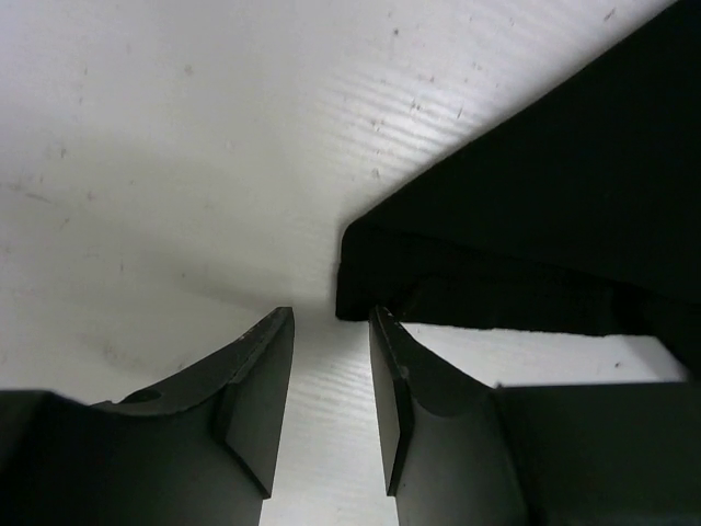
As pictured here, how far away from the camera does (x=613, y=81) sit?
15.0cm

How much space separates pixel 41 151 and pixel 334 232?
0.094m

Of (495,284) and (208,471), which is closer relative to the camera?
(208,471)

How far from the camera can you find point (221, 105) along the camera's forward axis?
0.134m

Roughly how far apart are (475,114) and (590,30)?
2.01 inches

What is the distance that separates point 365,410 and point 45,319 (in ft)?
0.384

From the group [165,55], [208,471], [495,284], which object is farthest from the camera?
[495,284]

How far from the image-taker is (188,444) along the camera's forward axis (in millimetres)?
59

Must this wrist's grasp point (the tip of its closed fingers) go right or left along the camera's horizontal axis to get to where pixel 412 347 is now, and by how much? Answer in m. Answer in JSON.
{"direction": "right", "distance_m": 0.021}

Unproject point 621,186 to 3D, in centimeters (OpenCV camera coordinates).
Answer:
(10.5, -3.1, 15.9)

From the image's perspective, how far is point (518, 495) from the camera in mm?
36

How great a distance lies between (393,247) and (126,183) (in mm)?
91

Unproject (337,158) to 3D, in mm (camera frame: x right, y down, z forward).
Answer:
(-2, -37, 144)

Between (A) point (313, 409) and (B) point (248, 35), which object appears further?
(A) point (313, 409)

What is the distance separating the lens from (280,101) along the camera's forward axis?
0.450 ft

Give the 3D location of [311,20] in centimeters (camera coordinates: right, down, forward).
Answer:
(-1.0, -7.8, 13.3)

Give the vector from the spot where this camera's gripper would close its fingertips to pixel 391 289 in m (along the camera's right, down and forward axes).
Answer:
(0.023, -0.009, 0.007)

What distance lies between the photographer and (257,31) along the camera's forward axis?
13.2cm

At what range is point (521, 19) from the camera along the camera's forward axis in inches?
5.68

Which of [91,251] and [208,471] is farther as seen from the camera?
[91,251]

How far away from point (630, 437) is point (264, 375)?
0.089 metres

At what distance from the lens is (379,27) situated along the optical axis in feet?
0.450

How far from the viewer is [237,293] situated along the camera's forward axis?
14.8cm

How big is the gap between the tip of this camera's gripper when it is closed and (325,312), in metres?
0.006

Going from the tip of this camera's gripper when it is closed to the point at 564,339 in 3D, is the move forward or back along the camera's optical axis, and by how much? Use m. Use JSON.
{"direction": "forward", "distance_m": 0.026}

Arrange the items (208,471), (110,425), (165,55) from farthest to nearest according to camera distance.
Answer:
1. (165,55)
2. (208,471)
3. (110,425)

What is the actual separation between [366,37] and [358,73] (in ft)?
0.037
